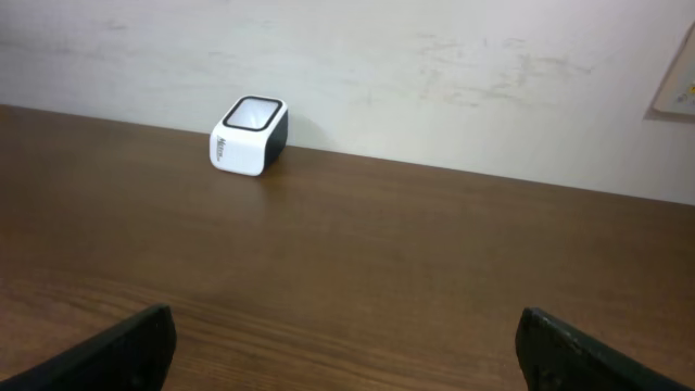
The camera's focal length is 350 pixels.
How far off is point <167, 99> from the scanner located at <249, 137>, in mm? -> approximately 264 mm
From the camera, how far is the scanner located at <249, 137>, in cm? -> approximately 51.5 cm
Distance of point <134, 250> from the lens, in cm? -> approximately 37.2 cm
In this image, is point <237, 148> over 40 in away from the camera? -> nope
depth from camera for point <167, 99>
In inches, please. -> approximately 26.1 in
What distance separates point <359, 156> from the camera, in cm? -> approximately 63.5 cm
